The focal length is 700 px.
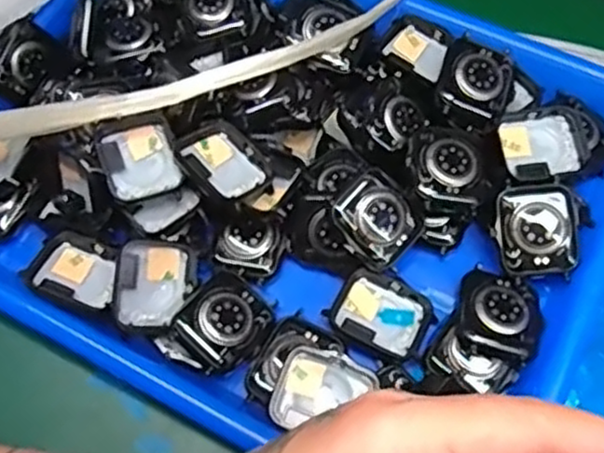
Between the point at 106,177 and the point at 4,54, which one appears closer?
the point at 106,177

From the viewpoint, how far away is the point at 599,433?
19.0 centimetres

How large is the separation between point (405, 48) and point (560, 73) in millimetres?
81

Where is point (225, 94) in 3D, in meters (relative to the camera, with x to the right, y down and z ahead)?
(-0.038, -0.065, 0.346)

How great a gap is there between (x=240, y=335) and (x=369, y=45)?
16.6cm

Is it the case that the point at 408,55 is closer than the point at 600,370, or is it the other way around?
the point at 600,370

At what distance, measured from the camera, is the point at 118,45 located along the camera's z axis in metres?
0.373

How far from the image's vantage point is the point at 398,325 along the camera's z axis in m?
0.329

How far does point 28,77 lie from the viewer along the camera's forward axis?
1.251 feet

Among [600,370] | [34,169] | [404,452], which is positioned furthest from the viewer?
[34,169]

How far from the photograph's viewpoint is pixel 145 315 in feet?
1.071

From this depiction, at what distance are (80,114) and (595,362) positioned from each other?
26.5cm

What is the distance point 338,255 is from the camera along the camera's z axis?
33.6 centimetres

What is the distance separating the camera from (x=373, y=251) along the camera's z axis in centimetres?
32.6

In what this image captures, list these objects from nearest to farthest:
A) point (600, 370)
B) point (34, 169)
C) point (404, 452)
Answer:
point (404, 452) → point (600, 370) → point (34, 169)

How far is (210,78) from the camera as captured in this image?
330 mm

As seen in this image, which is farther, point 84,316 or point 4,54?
point 4,54

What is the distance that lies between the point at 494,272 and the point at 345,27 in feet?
0.468

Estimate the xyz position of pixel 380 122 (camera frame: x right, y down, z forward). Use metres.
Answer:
(0.039, -0.051, 0.343)

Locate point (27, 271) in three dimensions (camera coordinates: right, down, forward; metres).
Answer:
(-0.127, 0.021, 0.326)

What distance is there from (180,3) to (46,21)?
0.081 m

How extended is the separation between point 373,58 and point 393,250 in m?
0.108

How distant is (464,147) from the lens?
1.102ft
